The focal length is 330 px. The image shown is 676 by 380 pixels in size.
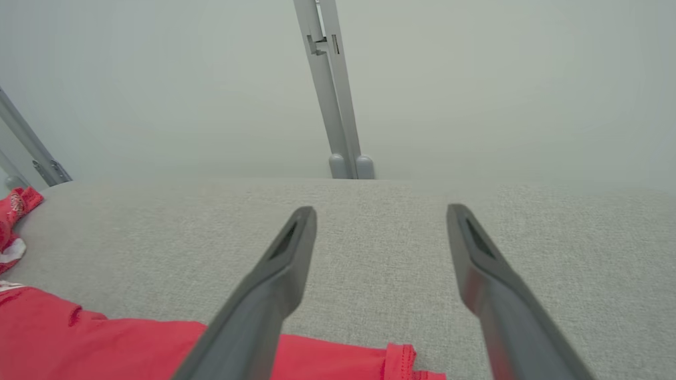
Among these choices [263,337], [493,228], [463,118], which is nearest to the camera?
[263,337]

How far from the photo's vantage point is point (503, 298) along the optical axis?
0.072m

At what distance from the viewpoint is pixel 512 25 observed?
52.0cm

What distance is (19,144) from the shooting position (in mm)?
1105

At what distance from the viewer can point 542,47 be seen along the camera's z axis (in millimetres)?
524

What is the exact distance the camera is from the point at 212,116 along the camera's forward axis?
0.843m

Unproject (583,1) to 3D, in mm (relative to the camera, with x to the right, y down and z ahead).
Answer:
(382, -295, 468)

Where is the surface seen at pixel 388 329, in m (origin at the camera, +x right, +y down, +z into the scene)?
(0.043, 0.117, 0.272)

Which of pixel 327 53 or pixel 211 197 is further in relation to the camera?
pixel 327 53

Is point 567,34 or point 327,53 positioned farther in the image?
point 327,53

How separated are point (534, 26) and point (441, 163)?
312 millimetres

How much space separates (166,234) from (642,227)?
55.0 cm

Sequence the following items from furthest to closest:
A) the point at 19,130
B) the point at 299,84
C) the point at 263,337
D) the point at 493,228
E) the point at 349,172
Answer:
the point at 19,130 → the point at 349,172 → the point at 299,84 → the point at 493,228 → the point at 263,337

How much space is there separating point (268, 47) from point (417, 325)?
24.40 inches

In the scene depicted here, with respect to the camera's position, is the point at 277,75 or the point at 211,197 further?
the point at 277,75

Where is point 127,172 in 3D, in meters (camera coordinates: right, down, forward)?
(-0.657, -0.053, 1.085)

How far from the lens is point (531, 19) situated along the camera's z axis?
0.507 meters

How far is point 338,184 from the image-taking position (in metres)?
0.476

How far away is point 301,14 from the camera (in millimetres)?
629

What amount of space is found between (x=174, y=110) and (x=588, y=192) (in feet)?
2.949

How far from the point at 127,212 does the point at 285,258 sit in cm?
50.9

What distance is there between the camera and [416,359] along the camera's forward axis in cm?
24.9
